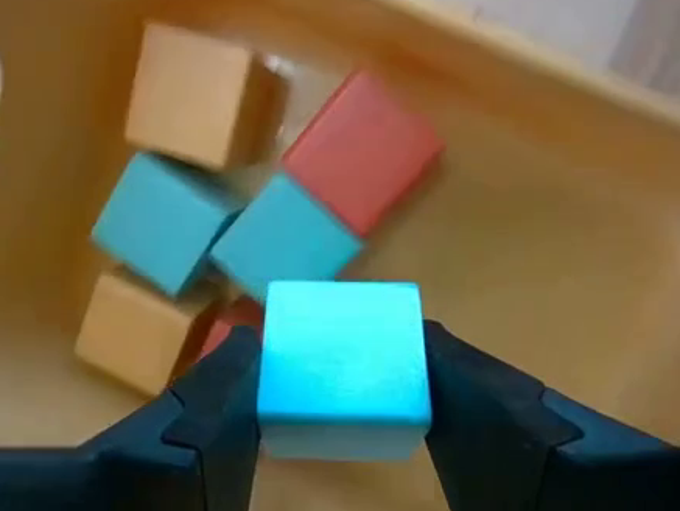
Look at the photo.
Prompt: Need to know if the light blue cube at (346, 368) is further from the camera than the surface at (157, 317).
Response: no

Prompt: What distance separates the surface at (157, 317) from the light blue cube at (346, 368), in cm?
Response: Approximately 7.9 cm.

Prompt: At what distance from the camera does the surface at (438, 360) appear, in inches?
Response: Maybe 3.6 in.

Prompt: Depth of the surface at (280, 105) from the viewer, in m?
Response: 0.155 m or so.

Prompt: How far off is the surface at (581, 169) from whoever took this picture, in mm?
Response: 153 mm, roughly.

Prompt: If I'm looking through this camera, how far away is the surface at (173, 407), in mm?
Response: The surface at (173, 407) sits about 66 mm away.

